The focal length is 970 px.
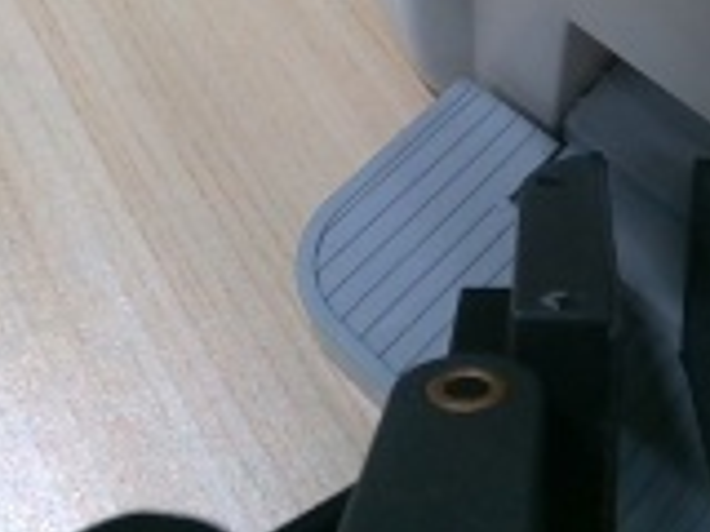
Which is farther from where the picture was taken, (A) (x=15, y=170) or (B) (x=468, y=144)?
(A) (x=15, y=170)

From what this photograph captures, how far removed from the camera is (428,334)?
0.311 ft

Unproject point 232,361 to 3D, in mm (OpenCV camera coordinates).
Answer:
(-14, 11, 124)

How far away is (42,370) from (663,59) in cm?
8.3

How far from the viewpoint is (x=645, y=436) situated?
0.302 ft

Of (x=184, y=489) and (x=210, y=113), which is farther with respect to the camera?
(x=210, y=113)

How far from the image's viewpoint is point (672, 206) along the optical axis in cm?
10.4

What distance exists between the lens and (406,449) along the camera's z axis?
0.062m

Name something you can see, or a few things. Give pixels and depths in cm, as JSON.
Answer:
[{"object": "ribbed grey pedal", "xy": [414, 219], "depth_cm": 10.4}]

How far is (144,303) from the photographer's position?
0.420ft

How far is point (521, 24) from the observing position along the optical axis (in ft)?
0.351

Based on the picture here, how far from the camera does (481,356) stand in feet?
0.228

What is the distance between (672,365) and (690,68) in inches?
1.27

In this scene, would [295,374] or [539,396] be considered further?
[295,374]

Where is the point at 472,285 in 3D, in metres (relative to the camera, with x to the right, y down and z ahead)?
(0.011, 0.002, 0.090)

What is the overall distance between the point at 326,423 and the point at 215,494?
0.014 meters

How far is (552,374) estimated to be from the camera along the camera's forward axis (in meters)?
0.070

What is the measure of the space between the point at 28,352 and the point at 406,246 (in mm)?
51
